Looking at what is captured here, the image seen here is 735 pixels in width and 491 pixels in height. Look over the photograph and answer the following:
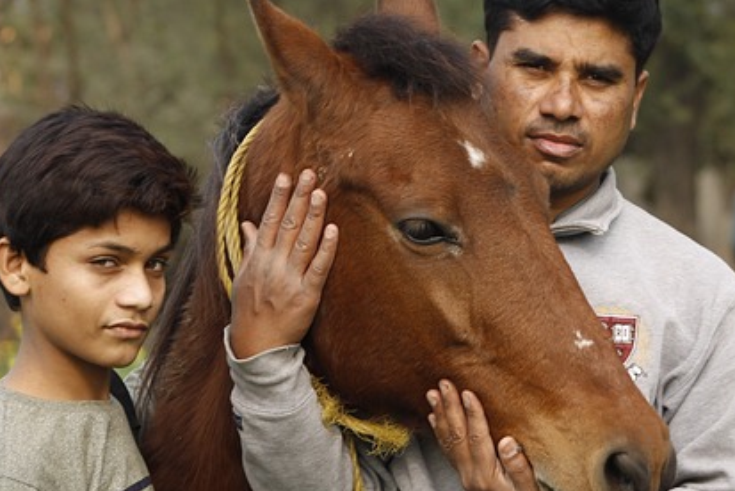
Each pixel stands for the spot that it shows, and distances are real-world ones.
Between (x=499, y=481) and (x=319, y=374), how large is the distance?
408mm

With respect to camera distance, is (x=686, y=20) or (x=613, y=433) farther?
(x=686, y=20)

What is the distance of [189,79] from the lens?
20090mm

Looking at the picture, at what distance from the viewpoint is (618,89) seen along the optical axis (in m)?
2.72

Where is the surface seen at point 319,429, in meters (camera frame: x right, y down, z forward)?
(-0.08, 0.32, 2.33)

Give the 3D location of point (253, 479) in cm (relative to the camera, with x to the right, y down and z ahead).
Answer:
(-20, 41, 237)

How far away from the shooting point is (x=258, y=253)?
91.2 inches

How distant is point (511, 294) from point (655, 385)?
425mm

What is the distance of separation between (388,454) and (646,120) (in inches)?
678

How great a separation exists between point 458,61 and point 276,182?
388mm

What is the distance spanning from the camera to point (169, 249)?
8.30 feet

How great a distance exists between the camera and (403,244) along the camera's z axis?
226 cm

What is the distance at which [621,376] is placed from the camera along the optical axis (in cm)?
217

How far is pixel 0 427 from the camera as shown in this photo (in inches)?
89.5

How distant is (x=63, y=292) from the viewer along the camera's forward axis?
238 centimetres

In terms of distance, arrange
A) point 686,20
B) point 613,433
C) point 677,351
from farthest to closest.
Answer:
1. point 686,20
2. point 677,351
3. point 613,433

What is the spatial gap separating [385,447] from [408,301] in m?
0.32

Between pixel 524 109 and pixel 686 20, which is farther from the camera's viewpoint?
pixel 686 20

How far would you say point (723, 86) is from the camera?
1887cm

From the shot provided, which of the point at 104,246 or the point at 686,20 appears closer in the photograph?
the point at 104,246

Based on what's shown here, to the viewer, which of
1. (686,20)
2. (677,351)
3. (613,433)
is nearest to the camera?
(613,433)

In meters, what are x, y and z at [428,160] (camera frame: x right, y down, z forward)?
(0.10, -0.14, 2.28)

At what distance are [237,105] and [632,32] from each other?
81 centimetres
